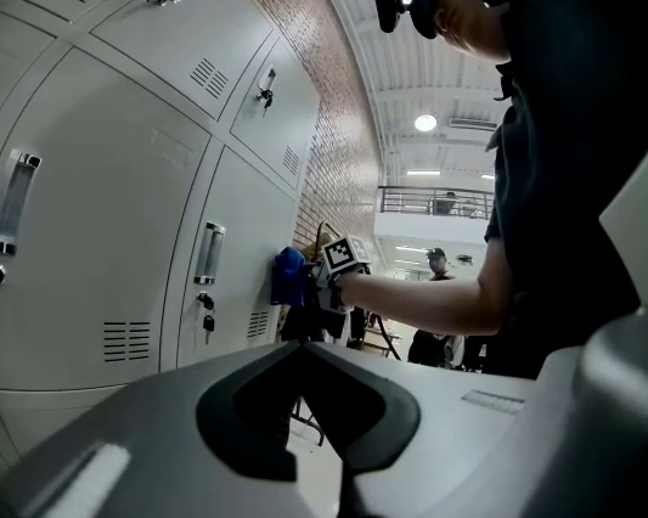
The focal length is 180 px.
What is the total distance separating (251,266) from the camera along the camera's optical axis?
38.1 cm

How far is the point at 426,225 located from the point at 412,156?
1.970m

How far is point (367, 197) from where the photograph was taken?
11.190ft

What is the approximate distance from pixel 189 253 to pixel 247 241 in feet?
0.434

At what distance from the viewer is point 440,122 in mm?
3359

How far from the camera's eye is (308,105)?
0.511 m

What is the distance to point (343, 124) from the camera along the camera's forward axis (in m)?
1.986

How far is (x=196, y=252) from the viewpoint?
0.255 m

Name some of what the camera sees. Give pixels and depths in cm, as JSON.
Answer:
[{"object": "cloth", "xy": [289, 276], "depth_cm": 41.5}]

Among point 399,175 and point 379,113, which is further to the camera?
point 399,175

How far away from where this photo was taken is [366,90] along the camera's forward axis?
2.861 m

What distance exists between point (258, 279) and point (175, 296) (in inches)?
7.77

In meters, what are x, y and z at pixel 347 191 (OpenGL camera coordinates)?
(0.308, 0.866, -2.286)

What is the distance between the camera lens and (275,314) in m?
0.490

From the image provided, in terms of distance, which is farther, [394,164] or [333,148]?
[394,164]

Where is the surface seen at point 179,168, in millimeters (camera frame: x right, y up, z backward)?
(-210, 136, -204)

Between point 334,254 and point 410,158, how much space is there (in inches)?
206.76

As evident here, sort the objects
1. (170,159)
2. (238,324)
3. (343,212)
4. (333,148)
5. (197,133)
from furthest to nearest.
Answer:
(343,212)
(333,148)
(238,324)
(197,133)
(170,159)
